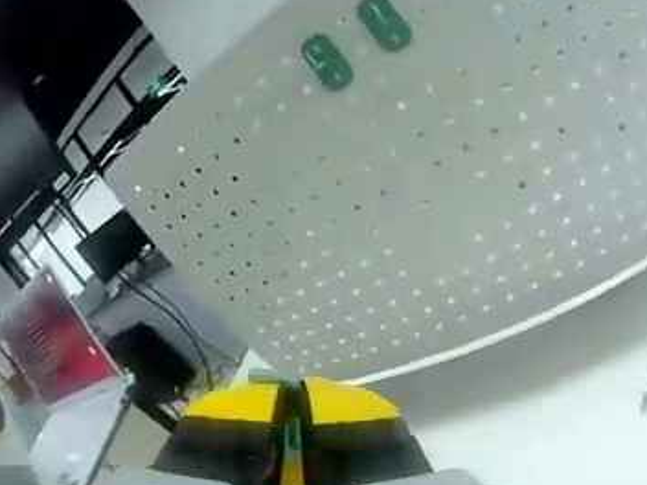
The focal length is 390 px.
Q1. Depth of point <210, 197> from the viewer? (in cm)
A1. 35.2

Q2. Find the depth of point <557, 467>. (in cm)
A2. 22.2

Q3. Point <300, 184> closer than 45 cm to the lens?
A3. Yes

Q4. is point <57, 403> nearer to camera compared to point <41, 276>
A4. No

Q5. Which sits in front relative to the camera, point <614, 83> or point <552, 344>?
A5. point <614, 83>

